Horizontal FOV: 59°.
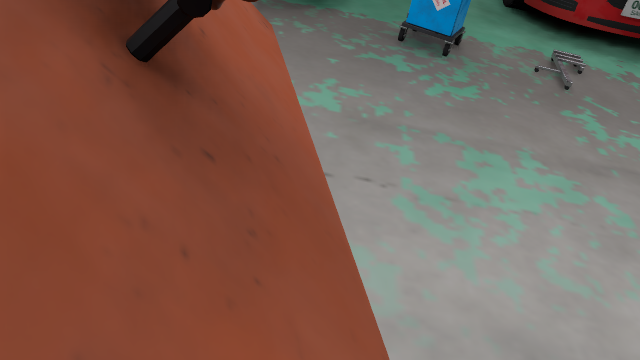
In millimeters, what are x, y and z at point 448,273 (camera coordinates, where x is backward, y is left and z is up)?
(-2050, -464, -338)

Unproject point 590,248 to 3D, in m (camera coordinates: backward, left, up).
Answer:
(-2.350, -1.120, -0.284)

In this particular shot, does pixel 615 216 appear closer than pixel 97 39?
No

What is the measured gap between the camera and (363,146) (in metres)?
2.72

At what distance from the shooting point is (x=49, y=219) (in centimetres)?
11.3

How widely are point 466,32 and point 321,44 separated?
1.48 m

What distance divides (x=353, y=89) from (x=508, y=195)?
1112 millimetres

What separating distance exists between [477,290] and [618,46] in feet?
13.46

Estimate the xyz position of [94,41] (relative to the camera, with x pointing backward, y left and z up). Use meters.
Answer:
(-0.183, 0.073, 0.045)

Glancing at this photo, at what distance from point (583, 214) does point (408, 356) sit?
4.344 feet

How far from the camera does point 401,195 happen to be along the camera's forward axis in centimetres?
242.2

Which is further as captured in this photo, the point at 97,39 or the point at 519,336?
the point at 519,336

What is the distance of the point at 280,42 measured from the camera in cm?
366.0

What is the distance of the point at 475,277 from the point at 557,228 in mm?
603

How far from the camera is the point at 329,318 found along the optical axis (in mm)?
195

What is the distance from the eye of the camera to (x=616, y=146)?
128.53 inches

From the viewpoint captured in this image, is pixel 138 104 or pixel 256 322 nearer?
pixel 256 322

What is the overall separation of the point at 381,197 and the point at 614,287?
95.2 cm

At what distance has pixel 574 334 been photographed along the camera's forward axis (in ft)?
6.25

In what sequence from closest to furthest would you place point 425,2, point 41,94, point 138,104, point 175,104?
point 41,94
point 138,104
point 175,104
point 425,2

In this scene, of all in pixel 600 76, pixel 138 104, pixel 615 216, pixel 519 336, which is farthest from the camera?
pixel 600 76

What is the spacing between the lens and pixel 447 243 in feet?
7.21

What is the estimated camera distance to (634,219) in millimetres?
2613
